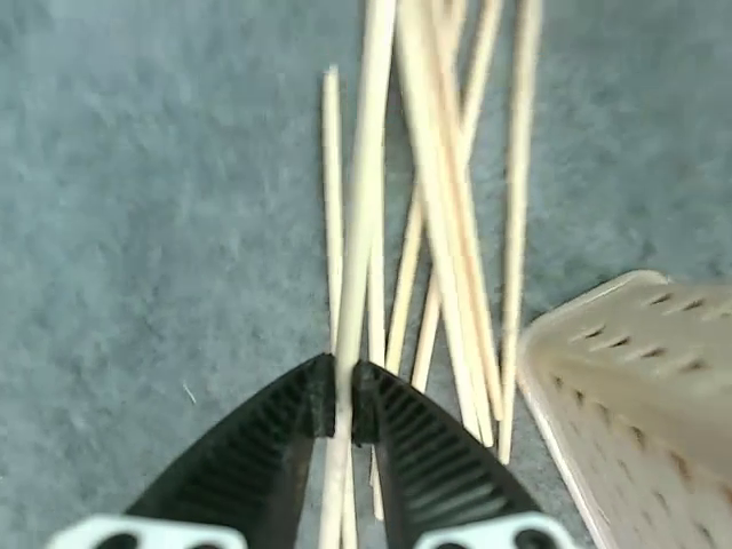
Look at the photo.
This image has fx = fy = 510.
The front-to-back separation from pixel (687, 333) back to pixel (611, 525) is 4 centimetres.
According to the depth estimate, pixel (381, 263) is 19 centimetres from the camera.
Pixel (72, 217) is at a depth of 18 centimetres.
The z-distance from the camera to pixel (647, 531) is 15 centimetres.
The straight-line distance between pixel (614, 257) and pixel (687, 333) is 7 centimetres.
